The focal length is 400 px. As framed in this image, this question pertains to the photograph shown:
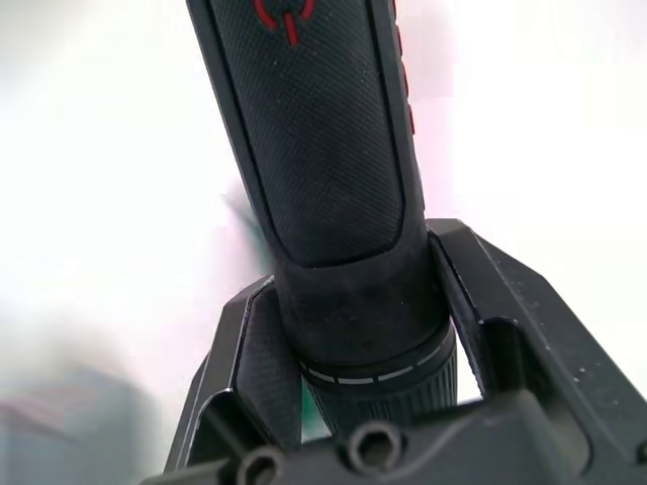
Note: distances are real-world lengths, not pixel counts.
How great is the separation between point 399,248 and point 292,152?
0.025 metres

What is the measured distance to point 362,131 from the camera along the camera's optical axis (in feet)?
0.200

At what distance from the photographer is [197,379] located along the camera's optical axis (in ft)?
0.216

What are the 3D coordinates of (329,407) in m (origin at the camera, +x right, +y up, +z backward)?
(0.001, -0.036, -0.083)

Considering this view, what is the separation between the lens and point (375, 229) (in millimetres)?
67

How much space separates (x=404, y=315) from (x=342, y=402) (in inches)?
0.91

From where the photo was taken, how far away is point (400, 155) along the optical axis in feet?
0.212

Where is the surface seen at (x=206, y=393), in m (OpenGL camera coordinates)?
(-0.018, -0.024, -0.062)

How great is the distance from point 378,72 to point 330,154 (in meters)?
0.014

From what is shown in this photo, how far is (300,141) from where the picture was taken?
0.200 feet

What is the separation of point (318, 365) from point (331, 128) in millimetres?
46

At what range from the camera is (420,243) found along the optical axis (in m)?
0.072

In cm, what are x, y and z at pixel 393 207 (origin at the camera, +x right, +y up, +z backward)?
(1.2, 0.5, -6.6)

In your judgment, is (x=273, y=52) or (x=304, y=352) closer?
(x=273, y=52)

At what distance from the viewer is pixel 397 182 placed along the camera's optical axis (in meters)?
0.065

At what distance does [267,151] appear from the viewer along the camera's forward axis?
62 mm

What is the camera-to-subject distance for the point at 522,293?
0.063 m

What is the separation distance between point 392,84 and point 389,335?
0.044m
